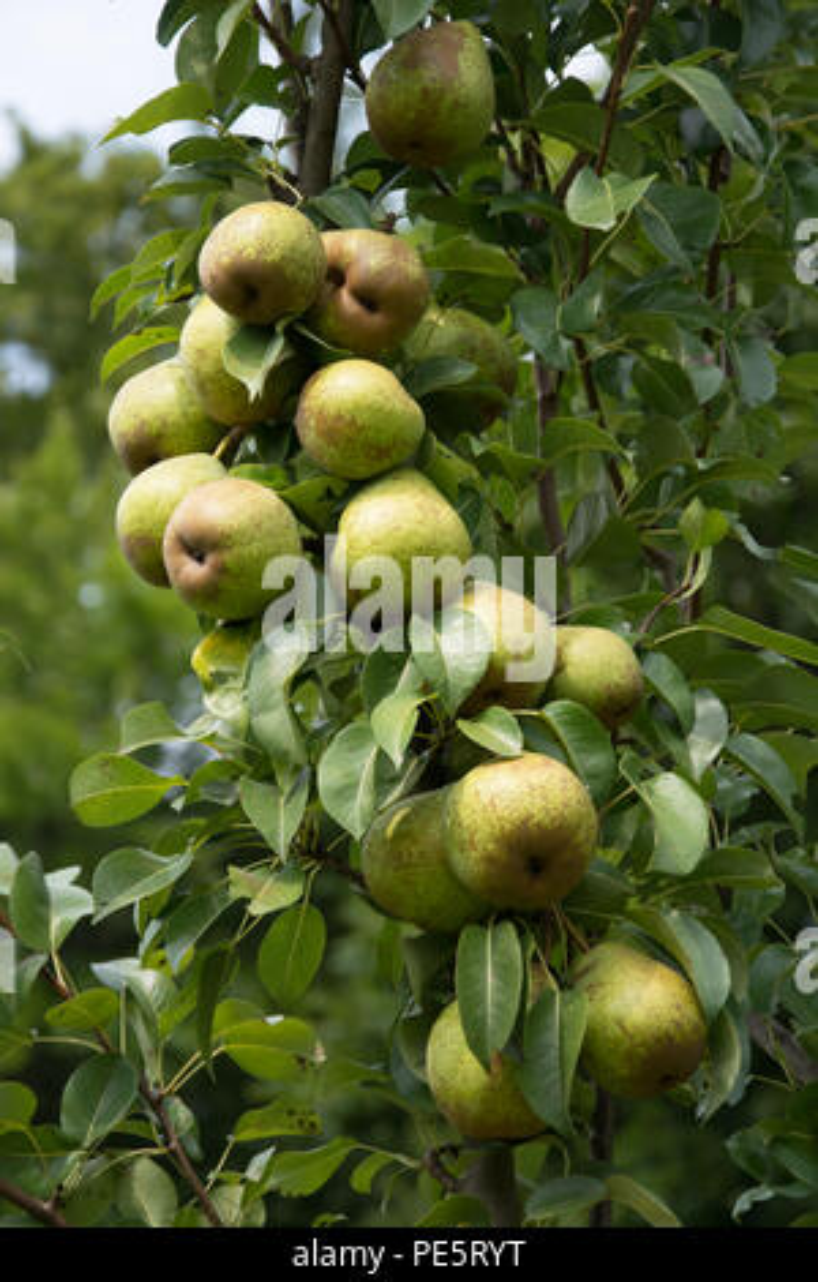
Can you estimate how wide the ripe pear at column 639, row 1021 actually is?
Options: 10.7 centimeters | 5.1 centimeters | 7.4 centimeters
7.4 centimeters
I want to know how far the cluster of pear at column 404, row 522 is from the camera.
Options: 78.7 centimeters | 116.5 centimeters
116.5 centimeters
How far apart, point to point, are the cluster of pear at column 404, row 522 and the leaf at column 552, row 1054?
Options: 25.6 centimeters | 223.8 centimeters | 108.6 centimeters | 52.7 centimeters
25.6 centimeters
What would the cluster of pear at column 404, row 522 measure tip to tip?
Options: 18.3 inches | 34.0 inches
18.3 inches
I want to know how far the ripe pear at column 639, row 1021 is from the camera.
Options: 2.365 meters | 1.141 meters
1.141 meters
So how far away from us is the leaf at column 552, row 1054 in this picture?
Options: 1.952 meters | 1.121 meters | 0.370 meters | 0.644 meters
1.121 meters
